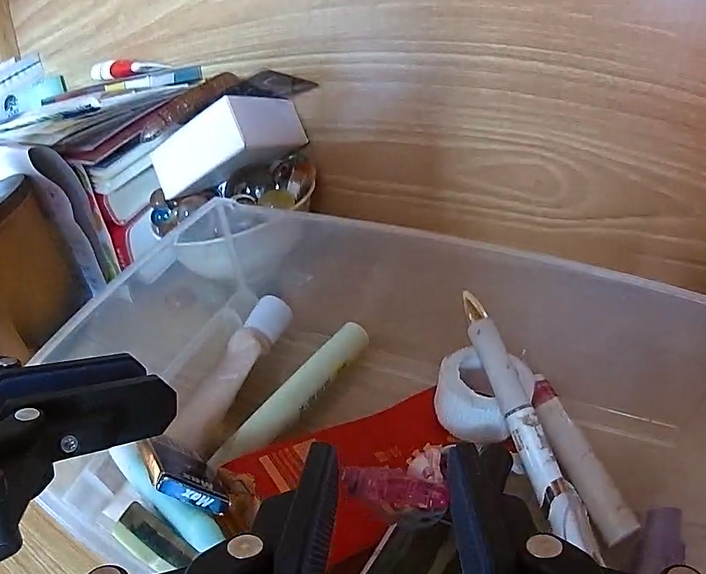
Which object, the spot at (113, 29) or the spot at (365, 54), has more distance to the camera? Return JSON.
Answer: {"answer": "spot at (113, 29)"}
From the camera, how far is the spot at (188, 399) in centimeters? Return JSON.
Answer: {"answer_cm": 21.6}
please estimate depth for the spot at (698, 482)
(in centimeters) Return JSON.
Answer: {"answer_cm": 13.9}
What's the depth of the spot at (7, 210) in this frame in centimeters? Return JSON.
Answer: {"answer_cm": 21.4}
